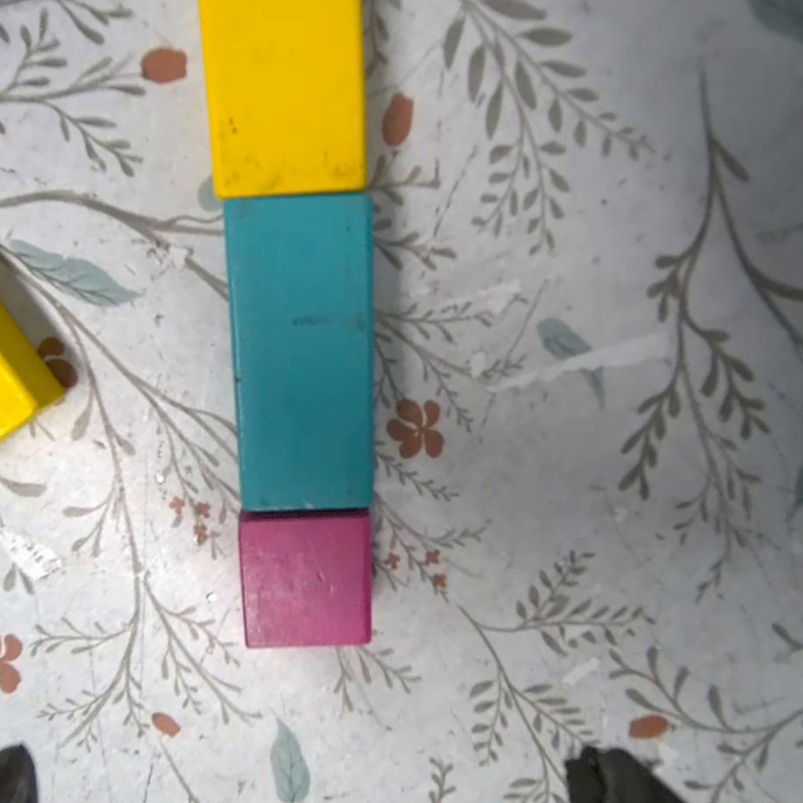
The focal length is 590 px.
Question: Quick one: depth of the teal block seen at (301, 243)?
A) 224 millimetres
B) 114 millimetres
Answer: B

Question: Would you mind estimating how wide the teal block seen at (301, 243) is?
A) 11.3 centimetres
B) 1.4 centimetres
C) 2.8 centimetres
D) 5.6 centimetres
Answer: C

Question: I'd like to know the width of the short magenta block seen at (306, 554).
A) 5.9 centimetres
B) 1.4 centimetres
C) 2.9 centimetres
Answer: C

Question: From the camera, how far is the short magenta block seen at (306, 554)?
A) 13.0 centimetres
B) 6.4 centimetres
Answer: A

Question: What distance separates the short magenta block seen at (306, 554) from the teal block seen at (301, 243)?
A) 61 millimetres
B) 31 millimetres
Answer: A

